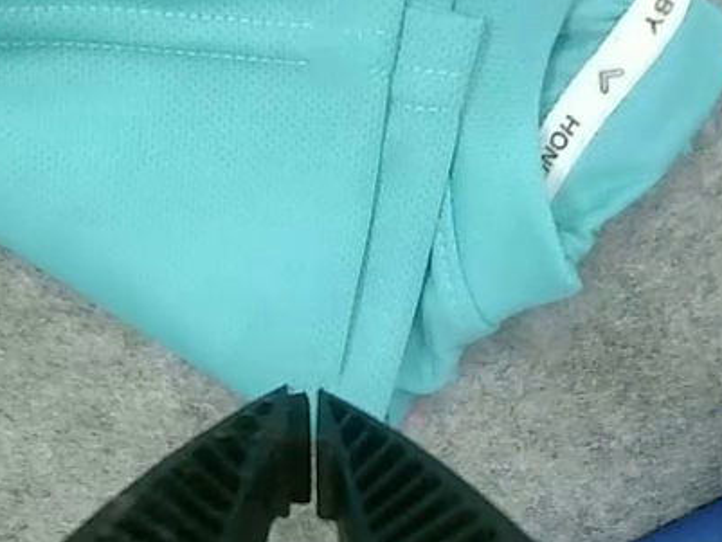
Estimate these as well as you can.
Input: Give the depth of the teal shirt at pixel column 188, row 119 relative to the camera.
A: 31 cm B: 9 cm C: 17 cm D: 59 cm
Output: C: 17 cm
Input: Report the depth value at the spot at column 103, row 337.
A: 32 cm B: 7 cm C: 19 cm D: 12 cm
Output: C: 19 cm
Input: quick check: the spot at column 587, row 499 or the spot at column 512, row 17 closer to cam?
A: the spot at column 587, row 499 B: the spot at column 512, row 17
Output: B: the spot at column 512, row 17
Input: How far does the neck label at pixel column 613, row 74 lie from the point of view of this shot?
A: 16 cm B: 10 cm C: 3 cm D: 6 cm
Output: A: 16 cm
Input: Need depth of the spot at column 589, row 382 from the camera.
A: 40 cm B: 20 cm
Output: B: 20 cm
